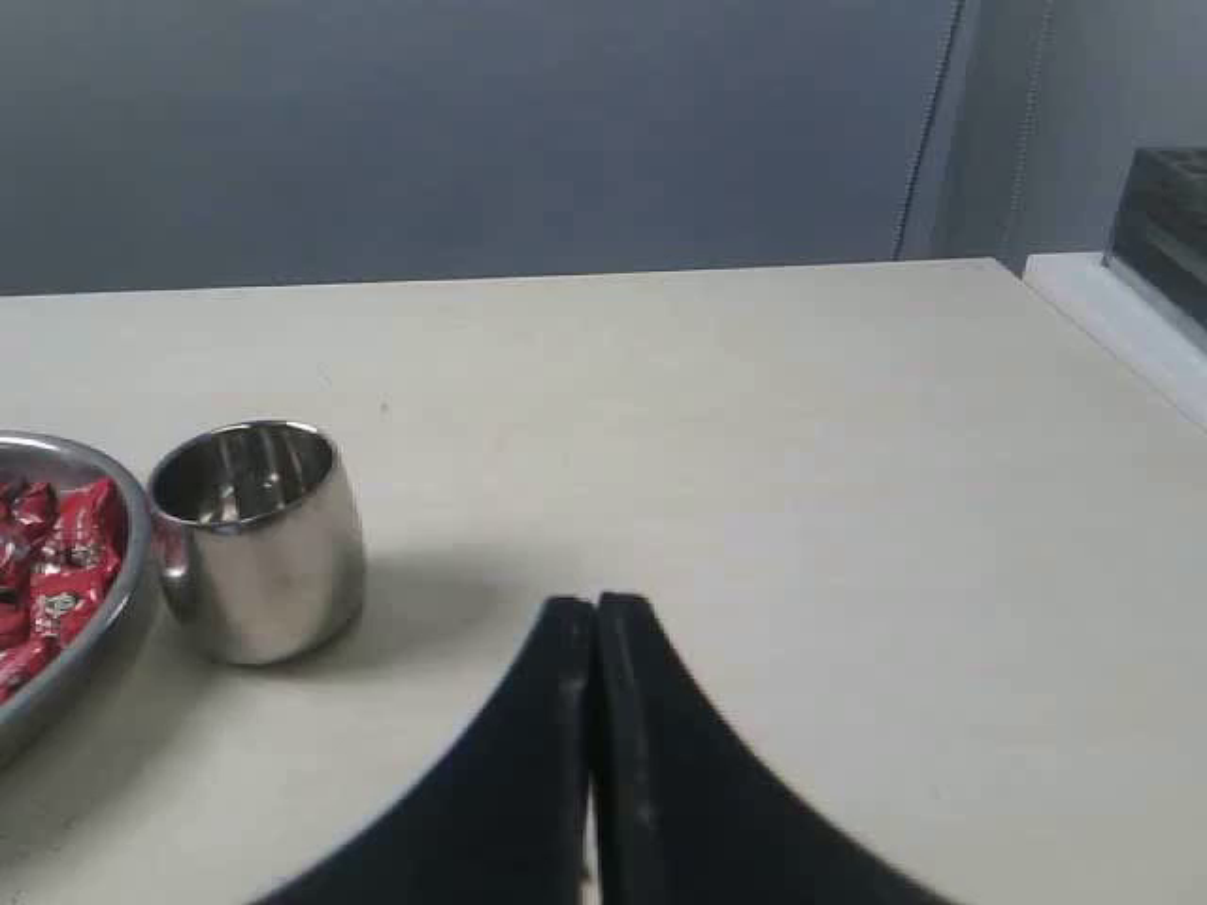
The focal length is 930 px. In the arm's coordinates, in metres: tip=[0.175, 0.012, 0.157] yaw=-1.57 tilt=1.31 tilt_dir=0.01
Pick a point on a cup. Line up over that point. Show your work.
Cup: pixel (257, 538)
Spot straight below the gripper: below the picture
Gap right in the picture ~ -0.119 m
Gap up in the picture ~ 0.161 m
Picture right, in the arm's axes = (cos(yaw), sin(yaw)) = (cos(-1.57), sin(-1.57)) = (0.001, -1.000)
Picture up, in the arm's axes = (-sin(yaw), cos(yaw)) = (1.000, 0.001)
Move = gap right * picture right + gap up * picture up = -0.119 * (0.001, -1.000) + 0.161 * (1.000, 0.001) = (0.161, 0.119) m
Target = tip + move = (0.175, 0.012) + (0.161, 0.119) = (0.336, 0.131) m
Distance to move = sqrt(0.161**2 + 0.119**2) = 0.200 m
Already lined up (within 0.02 m)? 0.200 >= 0.02, so no
